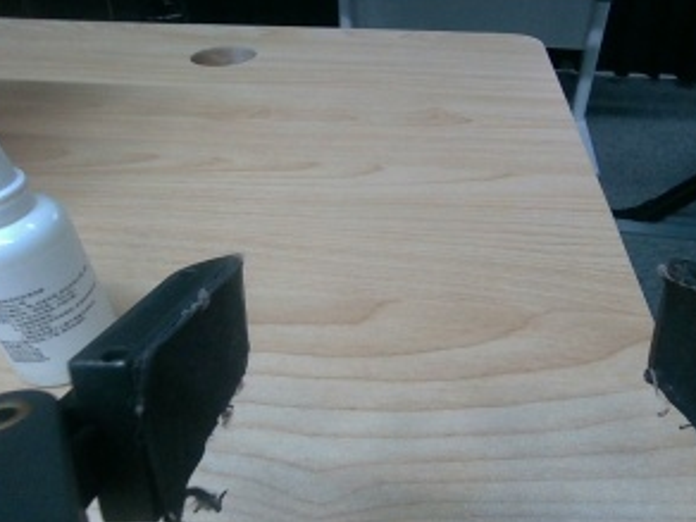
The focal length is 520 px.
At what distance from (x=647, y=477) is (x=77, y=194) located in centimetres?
24.7

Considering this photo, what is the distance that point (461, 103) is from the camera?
0.314 meters

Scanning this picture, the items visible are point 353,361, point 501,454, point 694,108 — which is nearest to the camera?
point 501,454

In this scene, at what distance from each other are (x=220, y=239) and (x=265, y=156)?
2.80 inches

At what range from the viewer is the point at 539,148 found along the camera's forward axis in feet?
0.867

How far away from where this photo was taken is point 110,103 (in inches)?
12.93

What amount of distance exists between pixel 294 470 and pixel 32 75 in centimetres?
36.0

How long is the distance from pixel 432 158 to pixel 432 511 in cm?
17.8

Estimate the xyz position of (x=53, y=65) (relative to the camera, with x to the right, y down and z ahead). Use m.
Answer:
(-0.207, -0.139, 0.386)

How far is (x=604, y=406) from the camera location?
141 millimetres

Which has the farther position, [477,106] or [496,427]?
[477,106]

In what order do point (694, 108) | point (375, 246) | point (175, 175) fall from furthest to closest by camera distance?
point (694, 108) → point (175, 175) → point (375, 246)

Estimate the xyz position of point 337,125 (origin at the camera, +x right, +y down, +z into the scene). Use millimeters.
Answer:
(-5, -77, 294)

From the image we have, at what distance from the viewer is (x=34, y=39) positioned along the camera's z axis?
43.8cm

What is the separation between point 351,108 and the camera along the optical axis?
0.312 meters

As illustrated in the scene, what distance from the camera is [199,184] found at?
0.814 ft

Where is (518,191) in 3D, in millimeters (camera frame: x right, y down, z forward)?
(79, -32, 232)

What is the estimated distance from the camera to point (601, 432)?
134mm

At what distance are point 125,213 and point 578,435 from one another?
19.7 centimetres

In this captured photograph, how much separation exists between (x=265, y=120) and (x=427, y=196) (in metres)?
0.120

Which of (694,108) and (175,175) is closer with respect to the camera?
(175,175)

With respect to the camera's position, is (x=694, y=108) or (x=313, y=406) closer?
(x=313, y=406)

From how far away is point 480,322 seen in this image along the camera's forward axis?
169 millimetres
